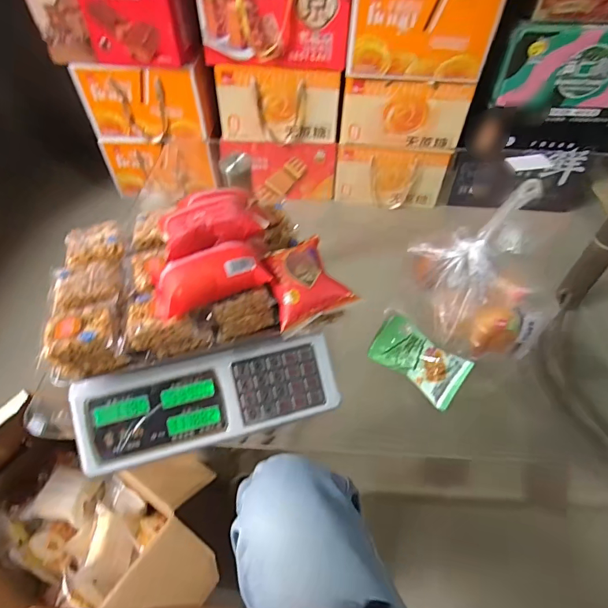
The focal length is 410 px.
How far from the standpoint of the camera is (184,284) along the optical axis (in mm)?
449

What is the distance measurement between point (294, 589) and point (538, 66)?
1.478 m

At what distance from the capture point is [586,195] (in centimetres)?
149.8

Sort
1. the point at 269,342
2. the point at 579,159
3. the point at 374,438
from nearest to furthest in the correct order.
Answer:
the point at 269,342 → the point at 374,438 → the point at 579,159

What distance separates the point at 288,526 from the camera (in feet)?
1.235

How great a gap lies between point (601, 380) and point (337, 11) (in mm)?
1273

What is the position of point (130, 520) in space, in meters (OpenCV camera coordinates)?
(-0.346, 0.432, 0.812)

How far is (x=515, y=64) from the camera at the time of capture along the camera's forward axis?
120.6cm

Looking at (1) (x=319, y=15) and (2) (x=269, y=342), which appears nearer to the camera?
(2) (x=269, y=342)

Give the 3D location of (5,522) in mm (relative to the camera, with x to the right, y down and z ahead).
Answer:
(-574, 421, 783)

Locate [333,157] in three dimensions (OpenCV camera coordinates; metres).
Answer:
(0.110, -0.543, 1.508)

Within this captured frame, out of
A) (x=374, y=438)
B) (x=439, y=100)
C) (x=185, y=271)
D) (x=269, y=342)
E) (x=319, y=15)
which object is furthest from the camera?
(x=439, y=100)

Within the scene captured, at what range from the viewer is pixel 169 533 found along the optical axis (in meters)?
0.667

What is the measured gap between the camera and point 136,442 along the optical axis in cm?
51.2

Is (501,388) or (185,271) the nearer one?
(185,271)

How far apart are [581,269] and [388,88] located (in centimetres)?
80.3

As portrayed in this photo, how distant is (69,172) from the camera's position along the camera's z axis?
1741 mm

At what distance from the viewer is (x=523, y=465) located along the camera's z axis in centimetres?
111.4

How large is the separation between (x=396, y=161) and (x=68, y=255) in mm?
1241

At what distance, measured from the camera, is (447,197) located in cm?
159.1

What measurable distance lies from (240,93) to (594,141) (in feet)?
3.977

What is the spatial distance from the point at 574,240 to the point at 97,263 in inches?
67.99

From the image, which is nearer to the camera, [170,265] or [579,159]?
[170,265]
